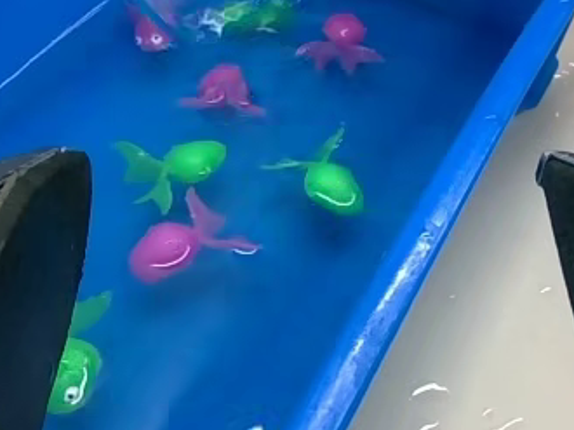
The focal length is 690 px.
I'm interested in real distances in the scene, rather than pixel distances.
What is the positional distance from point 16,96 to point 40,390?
20.9 centimetres

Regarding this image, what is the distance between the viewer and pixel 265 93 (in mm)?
275

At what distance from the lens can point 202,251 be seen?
225mm

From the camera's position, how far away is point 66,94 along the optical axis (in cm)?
26.8

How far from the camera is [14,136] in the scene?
0.830 feet

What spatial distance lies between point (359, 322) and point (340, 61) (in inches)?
6.57

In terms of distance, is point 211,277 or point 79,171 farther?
point 211,277

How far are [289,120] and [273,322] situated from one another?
0.088 m

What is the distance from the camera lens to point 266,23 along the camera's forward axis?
0.298m

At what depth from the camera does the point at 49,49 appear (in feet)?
0.867

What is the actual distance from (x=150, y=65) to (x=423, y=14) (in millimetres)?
126

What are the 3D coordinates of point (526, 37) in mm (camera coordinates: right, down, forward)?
(75, -56, 215)

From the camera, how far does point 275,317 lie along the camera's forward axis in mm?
212

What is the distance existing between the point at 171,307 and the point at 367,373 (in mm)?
90

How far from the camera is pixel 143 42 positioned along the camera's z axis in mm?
282

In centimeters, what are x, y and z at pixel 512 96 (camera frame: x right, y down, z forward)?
(6.5, -3.4, 19.6)

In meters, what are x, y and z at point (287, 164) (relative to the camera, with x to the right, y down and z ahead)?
(0.000, -0.019, 0.248)

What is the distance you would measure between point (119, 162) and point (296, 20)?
0.365ft

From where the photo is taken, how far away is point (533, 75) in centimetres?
20.4
